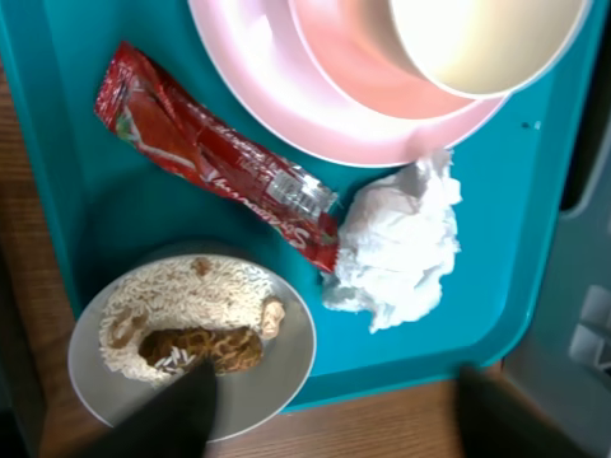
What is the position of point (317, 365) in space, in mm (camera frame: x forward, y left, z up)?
(296, -9, -98)

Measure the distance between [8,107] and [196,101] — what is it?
8.3 centimetres

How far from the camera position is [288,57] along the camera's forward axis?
0.654 feet

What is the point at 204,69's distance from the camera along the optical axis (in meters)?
0.207

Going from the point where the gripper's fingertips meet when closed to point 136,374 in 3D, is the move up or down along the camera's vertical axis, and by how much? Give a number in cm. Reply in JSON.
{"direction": "down", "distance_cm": 4.8}

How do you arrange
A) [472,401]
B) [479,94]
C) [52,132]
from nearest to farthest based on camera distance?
[472,401] → [479,94] → [52,132]

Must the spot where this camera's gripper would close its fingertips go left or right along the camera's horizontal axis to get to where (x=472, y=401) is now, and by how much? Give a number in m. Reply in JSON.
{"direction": "right", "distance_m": 0.025}

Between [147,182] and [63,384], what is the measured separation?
141 millimetres

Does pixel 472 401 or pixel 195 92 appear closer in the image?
pixel 472 401

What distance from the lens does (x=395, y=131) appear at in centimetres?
22.4

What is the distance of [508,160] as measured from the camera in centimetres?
26.3

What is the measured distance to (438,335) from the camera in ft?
1.017

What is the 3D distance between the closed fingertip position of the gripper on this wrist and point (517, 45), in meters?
0.130

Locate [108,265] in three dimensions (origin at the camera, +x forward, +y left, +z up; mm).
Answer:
(235, 107, -20)

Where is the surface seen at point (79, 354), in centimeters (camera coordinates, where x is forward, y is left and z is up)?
(20.4, 10.7, -6.0)

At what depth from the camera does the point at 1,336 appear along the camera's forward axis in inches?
8.29

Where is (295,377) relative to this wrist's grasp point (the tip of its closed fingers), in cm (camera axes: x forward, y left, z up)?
(14.2, 1.2, -5.1)

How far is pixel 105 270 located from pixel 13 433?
4.77 inches

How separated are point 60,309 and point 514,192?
0.960 feet

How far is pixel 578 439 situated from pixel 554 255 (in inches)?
5.15

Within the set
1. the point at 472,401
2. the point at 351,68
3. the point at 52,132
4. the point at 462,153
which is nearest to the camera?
the point at 472,401

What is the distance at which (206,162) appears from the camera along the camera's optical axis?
187 millimetres

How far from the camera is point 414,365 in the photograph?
30.9 cm

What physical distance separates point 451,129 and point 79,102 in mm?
189

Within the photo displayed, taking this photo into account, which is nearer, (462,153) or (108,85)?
(108,85)

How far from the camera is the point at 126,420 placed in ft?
0.212
